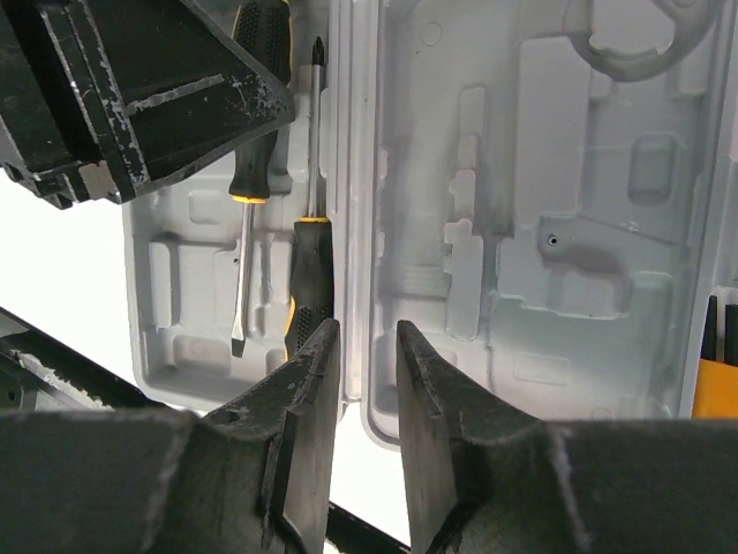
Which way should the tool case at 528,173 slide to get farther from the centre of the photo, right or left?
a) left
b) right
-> b
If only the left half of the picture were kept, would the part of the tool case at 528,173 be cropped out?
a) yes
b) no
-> a
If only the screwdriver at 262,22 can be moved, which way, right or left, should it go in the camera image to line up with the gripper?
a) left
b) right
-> b
